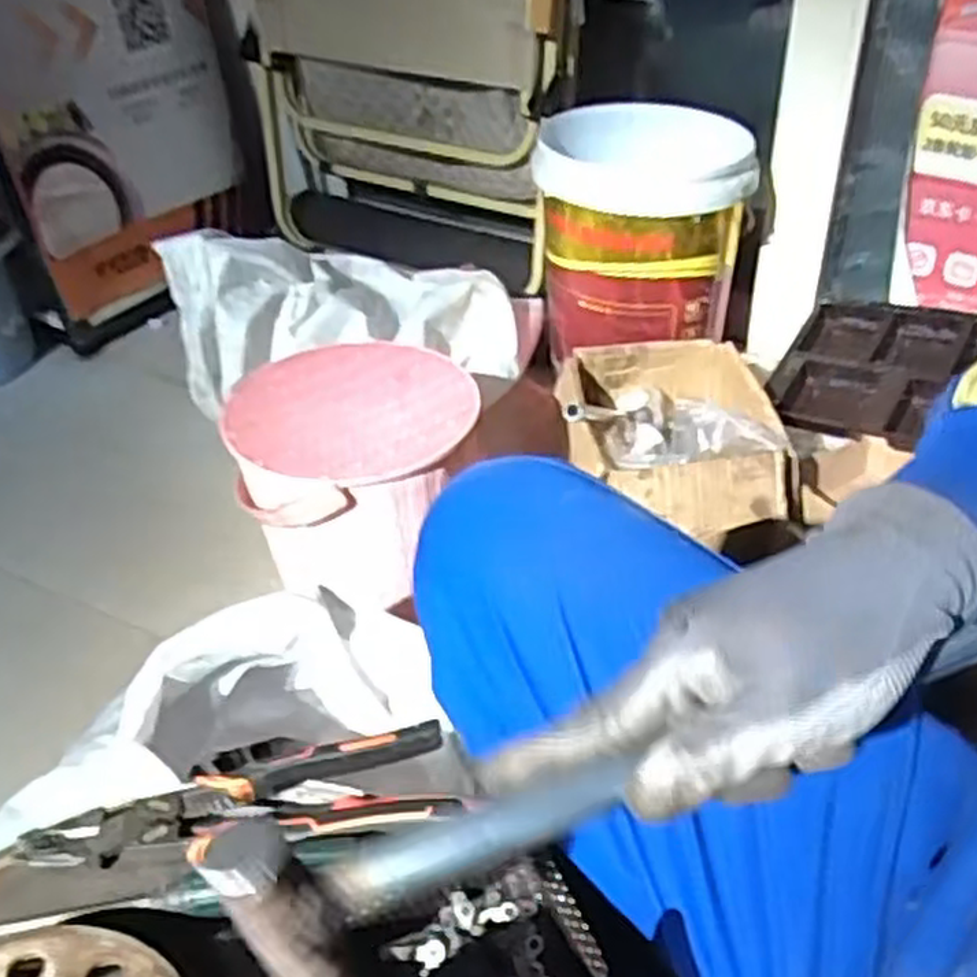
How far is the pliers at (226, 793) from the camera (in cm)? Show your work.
Opposite edges: (29, 863), (431, 720)
Physical span parallel to the image plane ≈ 23.2 cm
Apparent span = √((431 − 29)² + (863 − 720)²) = 427 px
Focal length ≈ 950 px
Depth = focal length × physical span / apparent span = 950 × 23.2 / 427 = 51.6 cm
